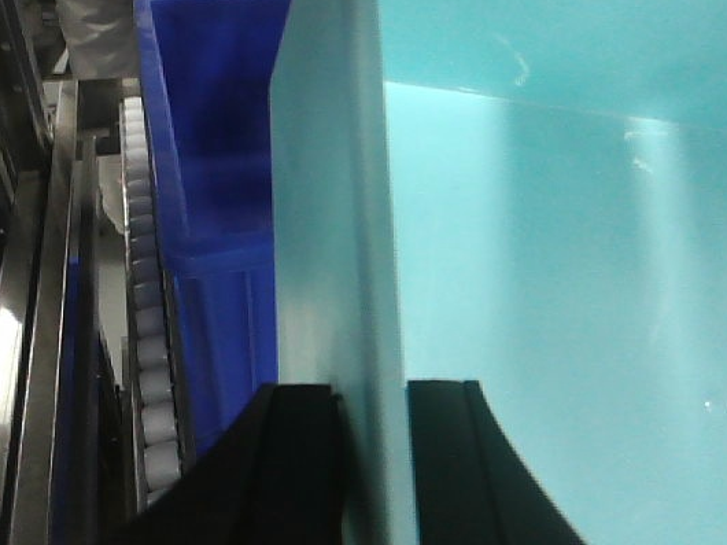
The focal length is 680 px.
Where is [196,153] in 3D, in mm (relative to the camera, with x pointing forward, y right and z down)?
(772, -192, -138)

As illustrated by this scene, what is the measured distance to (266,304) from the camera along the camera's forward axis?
39.5 cm

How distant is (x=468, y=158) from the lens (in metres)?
0.24

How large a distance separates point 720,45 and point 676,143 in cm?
3.8

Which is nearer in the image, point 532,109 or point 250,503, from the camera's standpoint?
point 250,503

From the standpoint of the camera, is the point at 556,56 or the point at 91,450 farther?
the point at 91,450

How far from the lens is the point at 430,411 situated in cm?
9.9

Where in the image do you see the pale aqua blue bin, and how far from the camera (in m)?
[591,275], 0.231 m

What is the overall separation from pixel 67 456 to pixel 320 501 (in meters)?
0.46

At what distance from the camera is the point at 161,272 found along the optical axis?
2.155 ft

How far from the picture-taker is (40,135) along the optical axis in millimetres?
762

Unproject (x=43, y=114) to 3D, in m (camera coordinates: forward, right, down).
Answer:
(0.766, -0.367, -0.181)

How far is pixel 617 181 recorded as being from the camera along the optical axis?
0.818 feet

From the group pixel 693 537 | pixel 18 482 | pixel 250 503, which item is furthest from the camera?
pixel 18 482

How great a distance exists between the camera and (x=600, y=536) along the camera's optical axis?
20.8cm

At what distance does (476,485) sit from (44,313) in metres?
0.56

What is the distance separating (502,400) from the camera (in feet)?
0.71

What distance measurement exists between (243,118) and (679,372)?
64.6 centimetres
